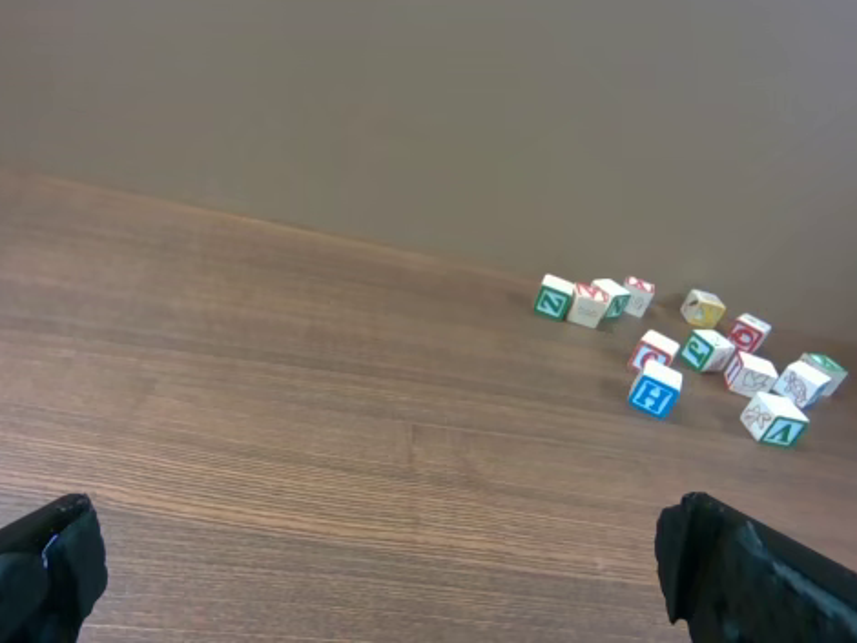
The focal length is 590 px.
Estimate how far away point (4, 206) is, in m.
0.498
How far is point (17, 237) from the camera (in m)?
0.461
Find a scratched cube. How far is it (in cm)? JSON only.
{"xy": [653, 396], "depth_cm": 46.0}
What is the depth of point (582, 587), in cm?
30.4
